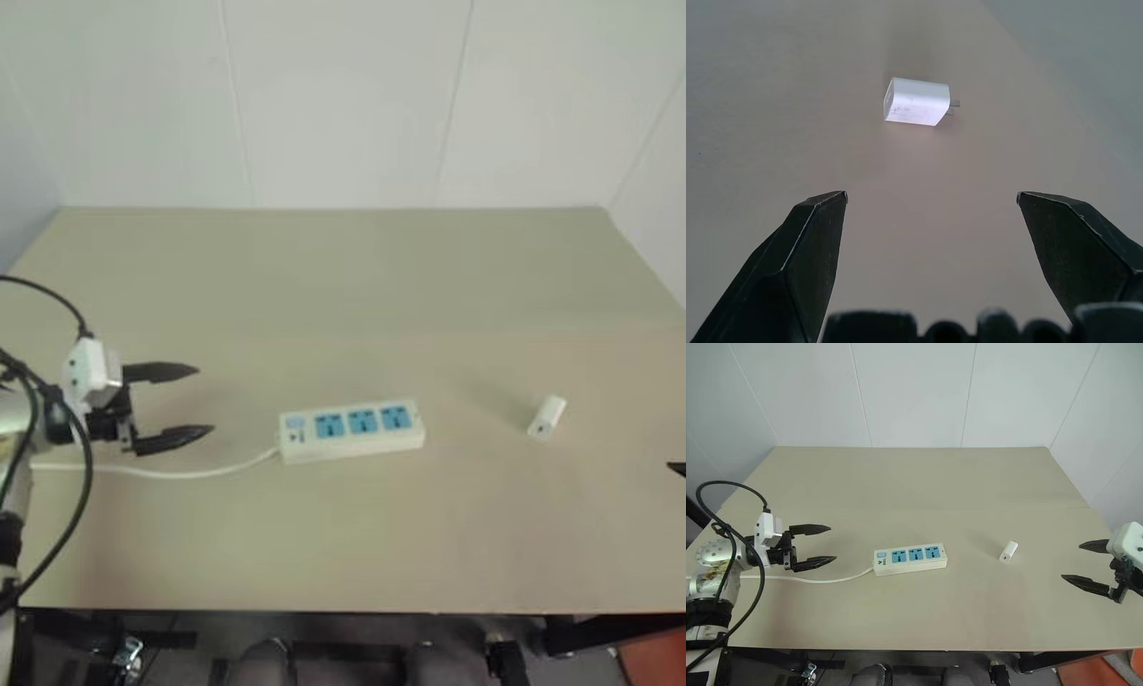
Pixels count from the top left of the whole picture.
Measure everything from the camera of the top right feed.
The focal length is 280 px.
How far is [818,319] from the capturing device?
0.074 m

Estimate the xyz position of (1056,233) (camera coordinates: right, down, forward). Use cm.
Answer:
(4.2, 1.8, 8.0)

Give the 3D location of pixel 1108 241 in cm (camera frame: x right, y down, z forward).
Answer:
(4.6, 1.6, 6.4)

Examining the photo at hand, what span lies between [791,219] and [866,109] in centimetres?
18.4

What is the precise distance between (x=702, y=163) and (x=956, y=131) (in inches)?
8.08

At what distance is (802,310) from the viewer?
6.5cm

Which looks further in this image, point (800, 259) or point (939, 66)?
point (939, 66)

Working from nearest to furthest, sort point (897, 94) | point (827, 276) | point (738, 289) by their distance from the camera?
point (738, 289) → point (827, 276) → point (897, 94)

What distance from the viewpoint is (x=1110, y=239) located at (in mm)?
64

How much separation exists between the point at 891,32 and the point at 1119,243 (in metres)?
0.278

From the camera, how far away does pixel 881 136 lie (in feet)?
0.787

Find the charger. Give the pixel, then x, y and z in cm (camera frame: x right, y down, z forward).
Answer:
(916, 101), at (0.6, -5.5, 22.4)

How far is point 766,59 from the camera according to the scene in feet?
0.747

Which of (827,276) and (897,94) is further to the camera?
(897,94)

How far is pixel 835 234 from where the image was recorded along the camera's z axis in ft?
0.303

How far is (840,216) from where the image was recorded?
100 millimetres

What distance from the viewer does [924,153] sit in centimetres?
25.3

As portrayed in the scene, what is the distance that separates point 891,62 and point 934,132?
0.258 feet
